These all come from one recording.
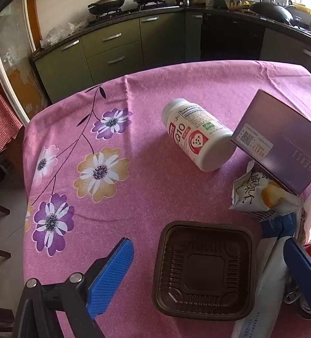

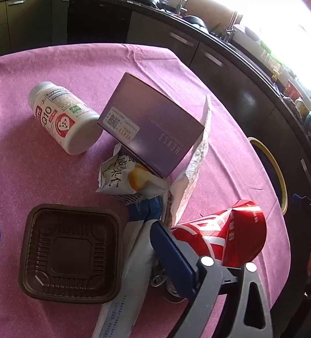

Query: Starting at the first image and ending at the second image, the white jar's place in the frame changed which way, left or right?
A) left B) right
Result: A
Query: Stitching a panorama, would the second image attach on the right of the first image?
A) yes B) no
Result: A
